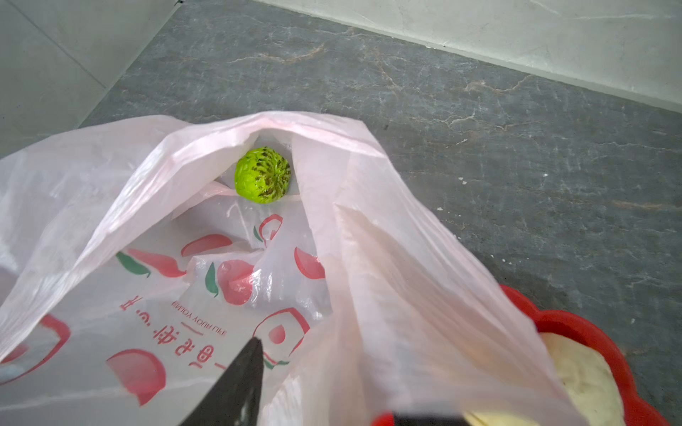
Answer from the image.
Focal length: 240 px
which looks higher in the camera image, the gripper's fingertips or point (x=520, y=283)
point (x=520, y=283)

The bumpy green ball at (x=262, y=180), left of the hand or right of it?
left

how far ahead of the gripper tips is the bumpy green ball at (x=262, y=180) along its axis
0.226 m

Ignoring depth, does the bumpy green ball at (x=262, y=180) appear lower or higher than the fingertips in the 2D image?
higher

